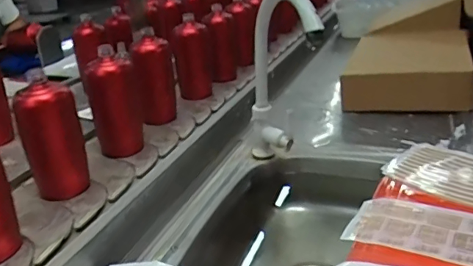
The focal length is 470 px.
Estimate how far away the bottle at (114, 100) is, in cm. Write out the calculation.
Edge pixels: (103, 43), (126, 157)
True size: about 20.0 cm
Size in pixels = sqrt((126 - 103)^2 + (157 - 43)^2) = 116 px
Distance from the camera = focal length * true size / size in pixels = 470 * 20.0 / 116 = 81.0 cm
